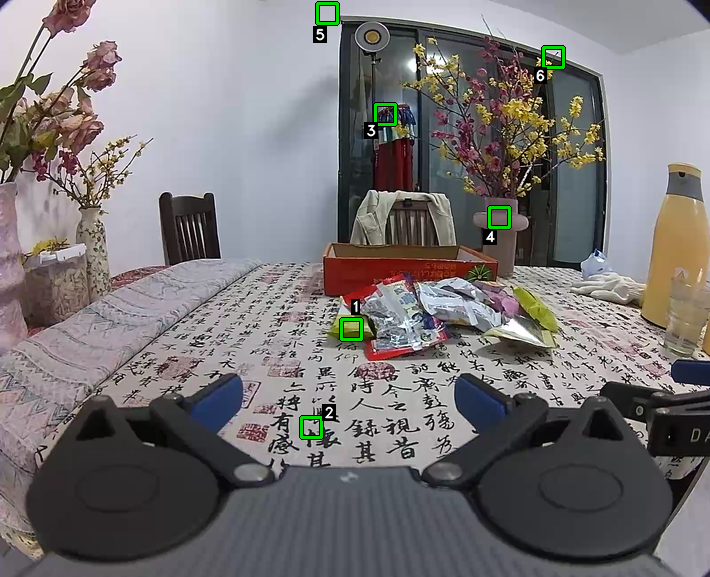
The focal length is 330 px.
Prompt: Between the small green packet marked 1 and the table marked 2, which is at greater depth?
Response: small green packet

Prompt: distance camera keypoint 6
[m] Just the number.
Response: 1.745

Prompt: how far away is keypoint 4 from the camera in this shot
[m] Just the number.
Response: 0.716

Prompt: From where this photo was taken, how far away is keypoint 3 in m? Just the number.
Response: 1.494

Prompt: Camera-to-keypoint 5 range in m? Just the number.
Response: 1.686

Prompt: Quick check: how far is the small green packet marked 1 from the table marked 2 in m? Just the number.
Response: 0.159

